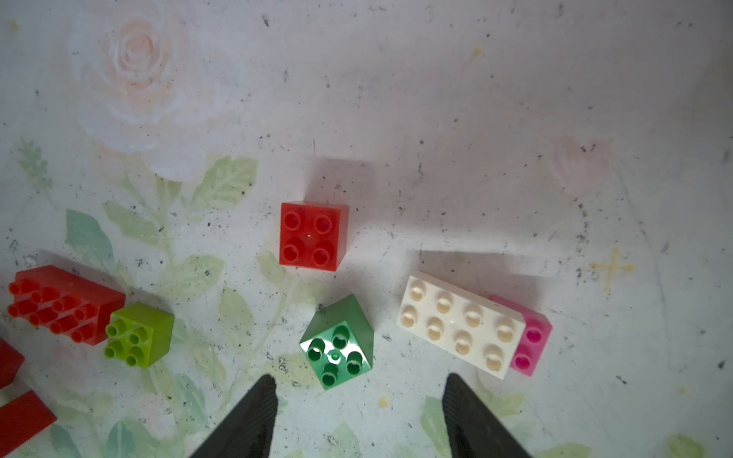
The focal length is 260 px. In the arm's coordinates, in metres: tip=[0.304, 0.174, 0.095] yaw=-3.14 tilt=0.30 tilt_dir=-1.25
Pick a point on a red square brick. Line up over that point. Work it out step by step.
Red square brick: pixel (313, 236)
Where the gripper would land: (373, 293)
Error right in the image ~ -0.032 m
Error up in the image ~ 0.043 m
Image right, in the arm's axes = (cos(yaw), sin(yaw)) = (cos(-3.14), sin(-3.14)) = (-1.000, -0.002)
Image up, in the arm's axes = (-sin(yaw), cos(yaw)) = (0.002, -1.000)
Move = error right * image right + error up * image up = -0.032 * (-1.000, -0.002) + 0.043 * (0.002, -1.000) = (0.032, -0.043) m
Goal = tip + move = (0.304, 0.174) + (0.032, -0.043) = (0.336, 0.131) m
Length of the move = sqrt(0.032**2 + (-0.043)**2) = 0.054 m
Lined up to begin with (within 0.02 m)? 0.054 >= 0.02, so no
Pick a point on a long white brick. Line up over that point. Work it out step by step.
Long white brick: pixel (460, 322)
Where the gripper would land: (373, 293)
Error right in the image ~ 0.050 m
Error up in the image ~ -0.002 m
Image right, in the arm's axes = (cos(yaw), sin(yaw)) = (cos(-3.14), sin(-3.14)) = (-1.000, -0.002)
Image up, in the arm's axes = (-sin(yaw), cos(yaw)) = (0.002, -1.000)
Move = error right * image right + error up * image up = 0.050 * (-1.000, -0.002) + (-0.002) * (0.002, -1.000) = (-0.050, 0.002) m
Goal = tip + move = (0.304, 0.174) + (-0.050, 0.002) = (0.254, 0.176) m
Length of the move = sqrt((-0.050)**2 + 0.002**2) = 0.050 m
Lined up to begin with (within 0.02 m)? 0.050 >= 0.02, so no
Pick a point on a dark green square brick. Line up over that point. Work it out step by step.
Dark green square brick: pixel (336, 345)
Where the gripper would land: (373, 293)
Error right in the image ~ -0.019 m
Error up in the image ~ -0.014 m
Image right, in the arm's axes = (cos(yaw), sin(yaw)) = (cos(-3.14), sin(-3.14)) = (-1.000, -0.002)
Image up, in the arm's axes = (-sin(yaw), cos(yaw)) = (0.002, -1.000)
Move = error right * image right + error up * image up = -0.019 * (-1.000, -0.002) + (-0.014) * (0.002, -1.000) = (0.019, 0.014) m
Goal = tip + move = (0.304, 0.174) + (0.019, 0.014) = (0.323, 0.188) m
Length of the move = sqrt(0.019**2 + 0.014**2) = 0.024 m
Lined up to begin with (within 0.02 m)? 0.024 >= 0.02, so no
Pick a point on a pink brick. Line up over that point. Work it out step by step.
Pink brick: pixel (531, 341)
Where the gripper would land: (373, 293)
Error right in the image ~ 0.090 m
Error up in the image ~ -0.010 m
Image right, in the arm's axes = (cos(yaw), sin(yaw)) = (cos(-3.14), sin(-3.14)) = (-1.000, -0.002)
Image up, in the arm's axes = (-sin(yaw), cos(yaw)) = (0.002, -1.000)
Move = error right * image right + error up * image up = 0.090 * (-1.000, -0.002) + (-0.010) * (0.002, -1.000) = (-0.090, 0.010) m
Goal = tip + move = (0.304, 0.174) + (-0.090, 0.010) = (0.214, 0.184) m
Length of the move = sqrt((-0.090)**2 + 0.010**2) = 0.091 m
Lined up to begin with (within 0.02 m)? 0.091 >= 0.02, so no
